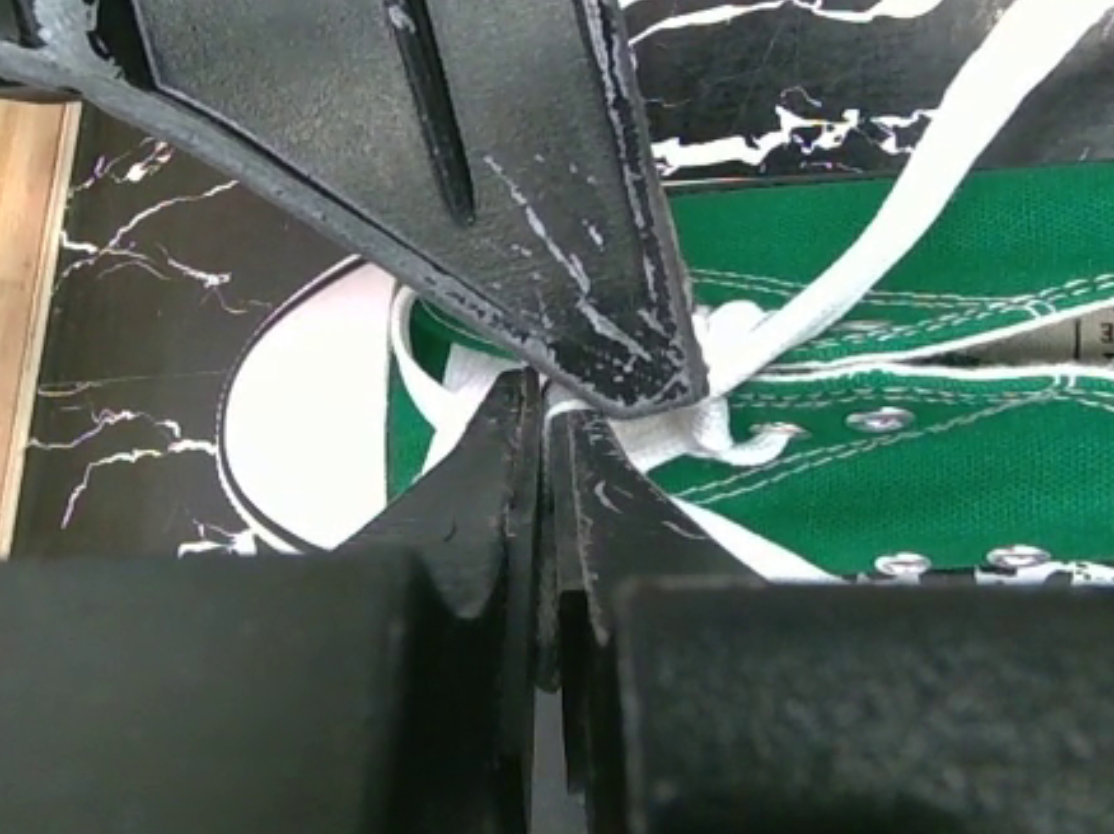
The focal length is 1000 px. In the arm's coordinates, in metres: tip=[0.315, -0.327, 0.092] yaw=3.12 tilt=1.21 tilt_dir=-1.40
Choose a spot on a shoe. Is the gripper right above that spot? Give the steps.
Shoe: at (1077, 476)
Where the gripper would land: (722, 460)
Offset right in the image ≈ 0.069 m
Offset up in the image ≈ -0.011 m
Image right, in the arm's axes = (cos(yaw), sin(yaw)) = (cos(3.12), sin(3.12)) = (-1.000, 0.022)
Image up, in the arm's axes = (-sin(yaw), cos(yaw)) = (-0.022, -1.000)
Move = offset right × image right + offset up × image up = 0.069 × (-1.000, 0.022) + (-0.011) × (-0.022, -1.000) = (-0.069, 0.013) m
Goal = tip + move = (0.315, -0.327) + (-0.069, 0.013) = (0.246, -0.314) m
Distance to move = √((-0.069)² + 0.013²) = 0.070 m
Lined up (within 0.02 m)? 0.070 ≥ 0.02, so no
